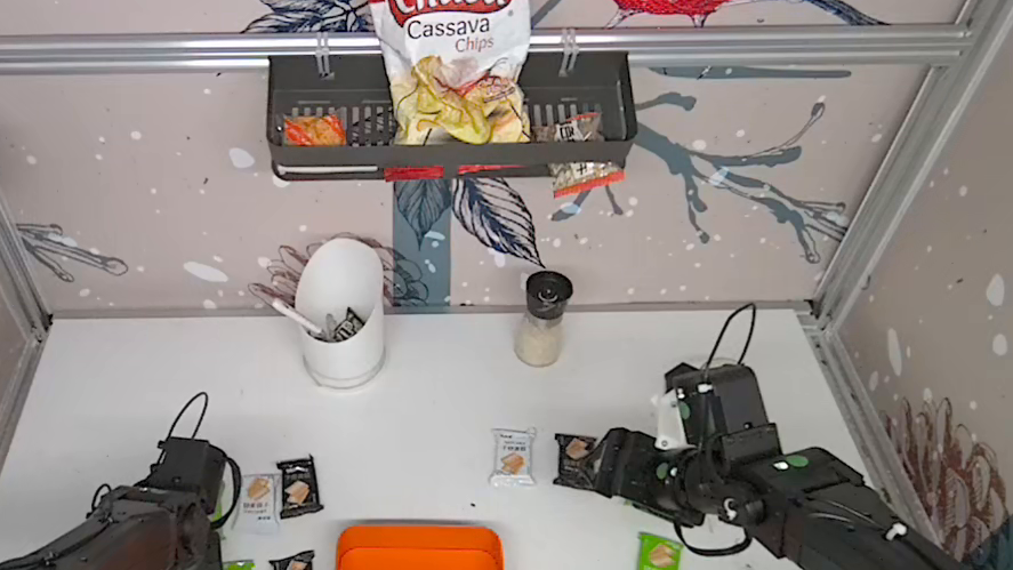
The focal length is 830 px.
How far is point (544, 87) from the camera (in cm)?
95.1
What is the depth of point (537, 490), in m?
1.026
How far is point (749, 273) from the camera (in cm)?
121.8
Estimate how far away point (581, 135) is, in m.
0.916
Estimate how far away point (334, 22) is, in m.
0.962
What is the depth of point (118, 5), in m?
0.931
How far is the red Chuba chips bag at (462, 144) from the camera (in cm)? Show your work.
Actual size ≈ 14.6 cm
Edges: (395, 144), (530, 144)
Size in the image = 530 - 395 = 135 px
Depth = focal length * actual size / size in the image = 830 * 14.6 / 135 = 89.8 cm
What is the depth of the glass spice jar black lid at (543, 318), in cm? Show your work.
Actual size ≈ 13.5 cm
Edges: (535, 365), (551, 270)
Size in the image = sqrt((551 - 535)^2 + (365 - 270)^2) = 96 px
Depth = focal length * actual size / size in the image = 830 * 13.5 / 96 = 116.7 cm
